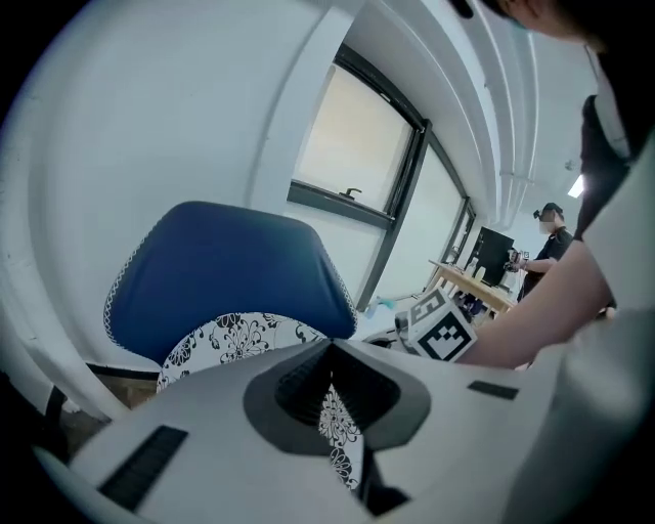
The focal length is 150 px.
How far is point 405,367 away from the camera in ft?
0.204

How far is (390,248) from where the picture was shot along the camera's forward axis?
1158 millimetres

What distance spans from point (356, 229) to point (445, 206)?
143.8cm

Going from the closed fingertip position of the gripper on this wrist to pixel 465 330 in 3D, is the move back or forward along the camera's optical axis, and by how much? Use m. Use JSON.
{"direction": "forward", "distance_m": 0.023}

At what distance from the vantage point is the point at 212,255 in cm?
21.2

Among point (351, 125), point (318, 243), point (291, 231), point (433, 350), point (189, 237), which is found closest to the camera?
point (433, 350)

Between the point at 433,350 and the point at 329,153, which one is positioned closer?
the point at 433,350

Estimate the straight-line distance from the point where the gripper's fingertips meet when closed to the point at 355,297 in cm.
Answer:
129.2

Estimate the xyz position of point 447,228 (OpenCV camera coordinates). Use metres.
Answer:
(1.678, -0.471, 1.838)

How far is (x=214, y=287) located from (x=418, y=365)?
275mm

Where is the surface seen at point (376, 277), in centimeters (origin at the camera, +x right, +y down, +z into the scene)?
(39.3, 13.2, 124.4)

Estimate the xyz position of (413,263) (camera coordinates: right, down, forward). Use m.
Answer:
(0.997, 0.018, 1.672)

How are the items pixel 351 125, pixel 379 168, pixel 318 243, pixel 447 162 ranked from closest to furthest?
1. pixel 318 243
2. pixel 351 125
3. pixel 379 168
4. pixel 447 162

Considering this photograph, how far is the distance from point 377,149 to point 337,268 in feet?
2.793

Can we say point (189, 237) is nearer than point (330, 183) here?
Yes

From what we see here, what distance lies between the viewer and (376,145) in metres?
0.832

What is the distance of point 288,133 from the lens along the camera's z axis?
12.78 inches

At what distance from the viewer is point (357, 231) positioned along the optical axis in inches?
40.33

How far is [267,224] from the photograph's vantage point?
26.3 centimetres

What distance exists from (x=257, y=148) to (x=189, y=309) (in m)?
0.387

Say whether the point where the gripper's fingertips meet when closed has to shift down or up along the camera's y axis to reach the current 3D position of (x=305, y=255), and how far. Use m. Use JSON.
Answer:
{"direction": "up", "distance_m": 0.066}

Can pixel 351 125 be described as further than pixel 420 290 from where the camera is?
No

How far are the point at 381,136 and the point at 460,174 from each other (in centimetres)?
132.4

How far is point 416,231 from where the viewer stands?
1411 mm

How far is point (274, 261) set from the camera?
267mm

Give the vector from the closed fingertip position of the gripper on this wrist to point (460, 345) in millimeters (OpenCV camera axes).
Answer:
(144, 44, 24)

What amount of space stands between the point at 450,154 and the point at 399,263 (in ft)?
4.057
